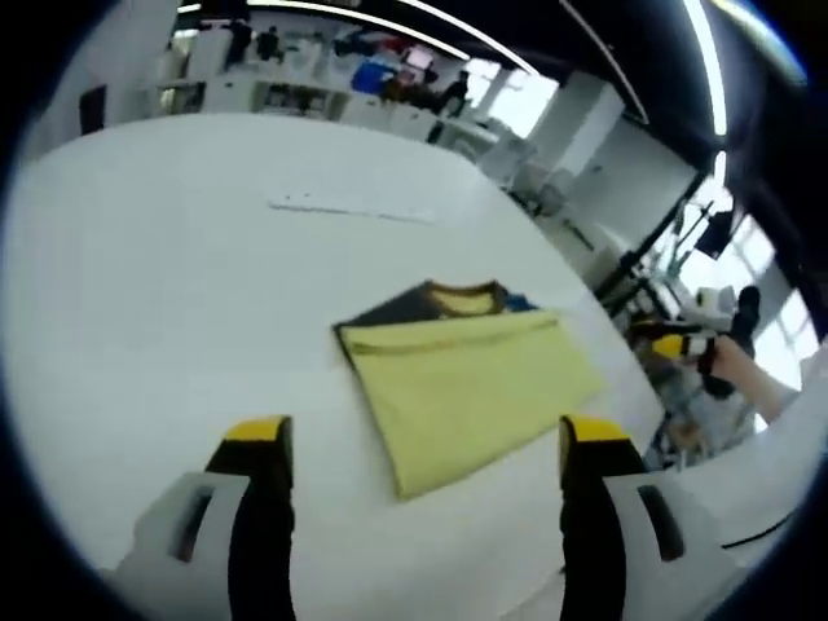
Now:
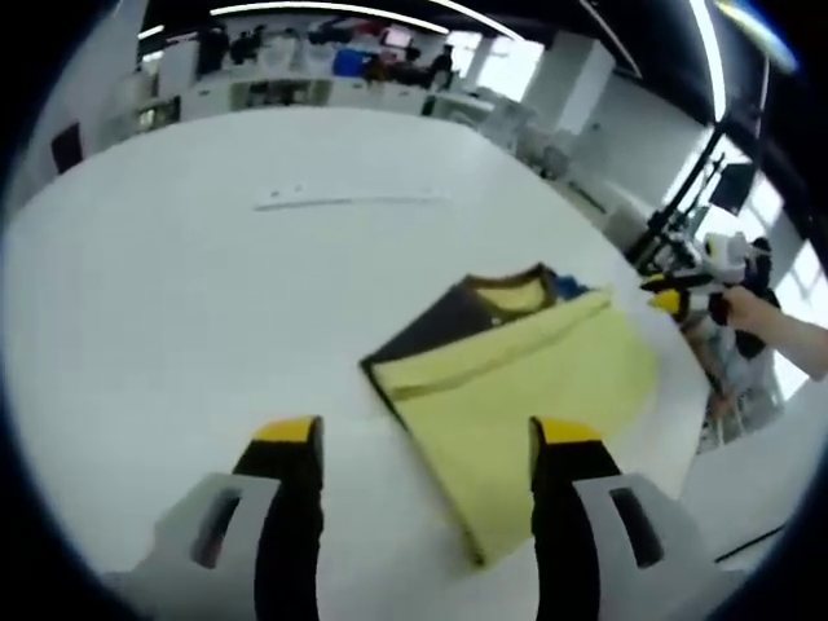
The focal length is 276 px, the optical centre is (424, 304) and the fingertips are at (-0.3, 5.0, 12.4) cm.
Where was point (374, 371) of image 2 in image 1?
[342, 333]
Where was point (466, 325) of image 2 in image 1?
[419, 315]
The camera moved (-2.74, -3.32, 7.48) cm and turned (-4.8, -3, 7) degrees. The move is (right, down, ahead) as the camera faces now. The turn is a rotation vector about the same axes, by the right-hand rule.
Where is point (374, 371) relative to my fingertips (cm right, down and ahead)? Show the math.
Same point in image 1: (342, 333)
Lens distortion: small
Without the rotation = (342, 333) rotated by (4.8, 3, -7) degrees = (361, 318)
Disparity in y = 318 - 371 = -53 px
Pixels from centre = 318 - 304 = 14 px
Depth = (focal length × move down - pixels from centre × move ahead) / disparity = (276 × (-3.32) - 14 × 7.48) / (-53) = (-916.32 - 104.72) / (-53) = -1021.04 / (-53) = 19.3 cm
Right of the camera ≈ -3.6 cm
Down from the camera ≈ 4.8 cm
Offset = (right, down, depth) - fingertips = (-3.6, 4.8, 19.3) - (-0.3, 5.0, 12.4) = (-3.3, -0.2, 6.9) cm
Between the fingers? no
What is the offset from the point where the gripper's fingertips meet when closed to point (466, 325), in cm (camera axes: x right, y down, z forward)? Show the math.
Same point in image 1: (419, 315)
Lens distortion: small
Without the rotation = (419, 315) rotated by (4.8, 3, -7) degrees = (433, 292)
Disparity in x = 433 - 466 = -33 px
Pixels from centre = 433 - 424 = 9 px
Depth = (focal length × move right - pixels from centre × move ahead) / disparity = (276 × (-2.74) - 9 × 7.48) / (-33) = (-756.24 - 67.32) / (-33) = -823.56 / (-33) = 25.0 cm
Right of the camera = (x - centre x) × depth / focal length = (466 - 424) × 25.0 / 276 = 3.8 cm
Down from the camera = (y - centre y) × depth / focal length = (325 - 304) × 25.0 / 276 = 1.9 cm
Offset = (right, down, depth) - fingertips = (3.8, 1.9, 25.0) - (-0.3, 5.0, 12.4) = (4.1, -3.1, 12.6) cm
Between the fingers? no
